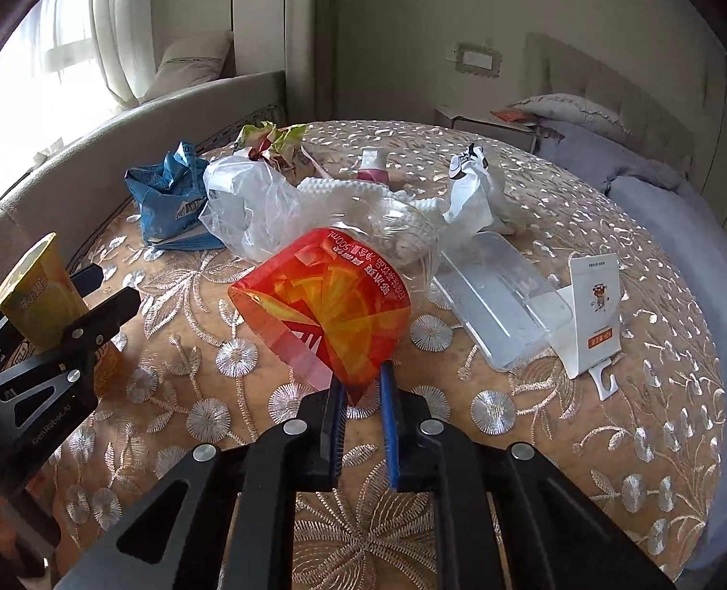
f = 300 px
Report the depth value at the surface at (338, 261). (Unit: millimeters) The camera is 119 mm from the surface at (338, 261).
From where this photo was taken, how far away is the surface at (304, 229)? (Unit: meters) Roughly 0.145 m from the viewpoint.
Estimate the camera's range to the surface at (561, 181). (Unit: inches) Estimated at 14.7 in.
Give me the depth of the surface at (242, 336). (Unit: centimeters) Approximately 15.6 cm.
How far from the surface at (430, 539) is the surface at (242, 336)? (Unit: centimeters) Looks like 14.1 cm.
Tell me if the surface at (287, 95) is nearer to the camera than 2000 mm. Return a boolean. True
